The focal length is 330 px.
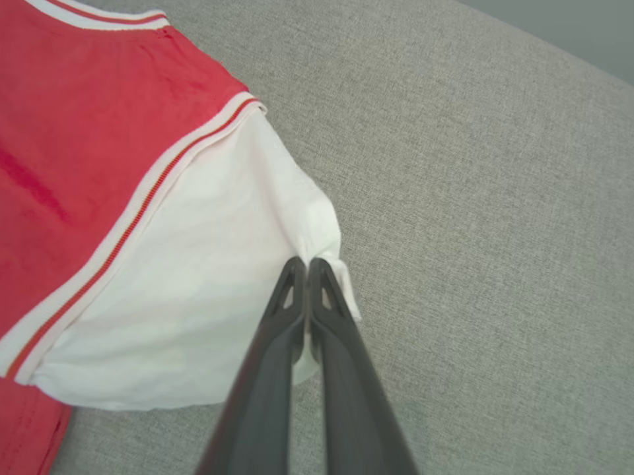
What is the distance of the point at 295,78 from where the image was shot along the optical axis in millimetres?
190

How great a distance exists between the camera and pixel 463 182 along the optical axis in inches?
7.71

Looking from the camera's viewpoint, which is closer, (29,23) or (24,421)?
(24,421)

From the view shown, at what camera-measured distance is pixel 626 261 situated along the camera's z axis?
0.682ft

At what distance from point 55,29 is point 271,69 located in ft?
0.39

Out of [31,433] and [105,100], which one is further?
[105,100]

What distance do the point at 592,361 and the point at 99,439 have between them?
0.27 m

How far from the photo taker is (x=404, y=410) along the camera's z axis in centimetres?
16.9

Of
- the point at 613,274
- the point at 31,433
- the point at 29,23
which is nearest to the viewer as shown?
the point at 31,433

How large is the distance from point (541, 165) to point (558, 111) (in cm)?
4.4

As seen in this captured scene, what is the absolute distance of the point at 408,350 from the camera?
17.4 cm

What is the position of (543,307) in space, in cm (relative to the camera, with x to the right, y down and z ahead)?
(12.8, 3.9, 19.2)

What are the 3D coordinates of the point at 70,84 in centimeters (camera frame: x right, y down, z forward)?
(-12.8, -8.0, 15.7)

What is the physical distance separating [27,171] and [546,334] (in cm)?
28.6

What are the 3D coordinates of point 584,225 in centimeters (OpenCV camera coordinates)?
(16.3, -0.7, 20.6)

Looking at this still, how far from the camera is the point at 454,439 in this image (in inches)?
6.77

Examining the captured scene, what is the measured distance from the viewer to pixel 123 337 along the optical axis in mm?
137

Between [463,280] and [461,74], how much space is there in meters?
0.13

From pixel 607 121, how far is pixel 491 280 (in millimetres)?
146

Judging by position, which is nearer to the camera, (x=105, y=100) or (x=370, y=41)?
(x=105, y=100)

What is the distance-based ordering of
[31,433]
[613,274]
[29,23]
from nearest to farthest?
[31,433] < [29,23] < [613,274]

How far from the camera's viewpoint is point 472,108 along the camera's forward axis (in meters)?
0.21

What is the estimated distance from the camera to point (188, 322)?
0.14 meters
